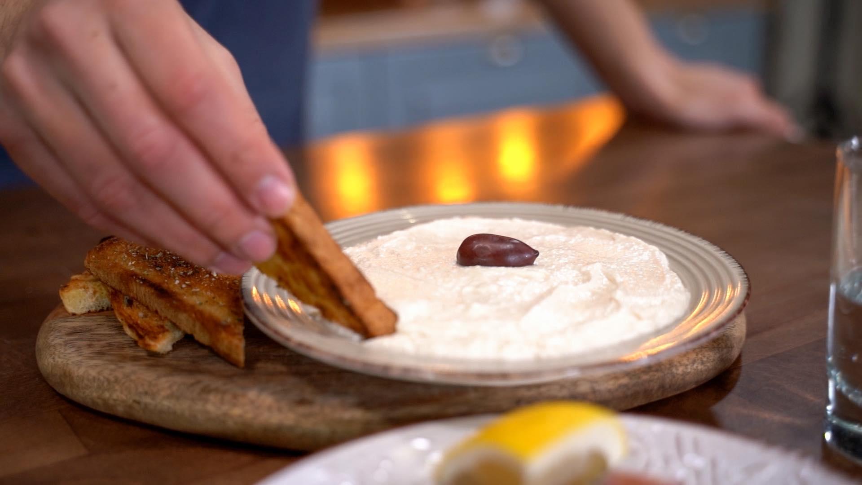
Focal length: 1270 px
<question>depth from camera for the toasted bread slice seen at (x=175, y=293)
A) 32.6 centimetres B) 52.2 centimetres C) 20.4 centimetres</question>
<answer>B) 52.2 centimetres</answer>
<question>Quick one: the round wooden board seen at (x=310, y=385) or the rimmed ceramic plate seen at (x=349, y=351), which is bigger?
A) the round wooden board B) the rimmed ceramic plate</question>
<answer>A) the round wooden board</answer>
<question>Tell me the distance from the camera to the white dip.
A) 25.7 centimetres B) 49.7 centimetres</question>
<answer>B) 49.7 centimetres</answer>
<question>How far is the round wooden board seen at (x=310, y=385) located from the dark olive seen at (x=495, y=251)?
A) 4.2 centimetres B) 9.4 centimetres C) 2.8 centimetres D) 6.3 centimetres</question>
<answer>B) 9.4 centimetres</answer>
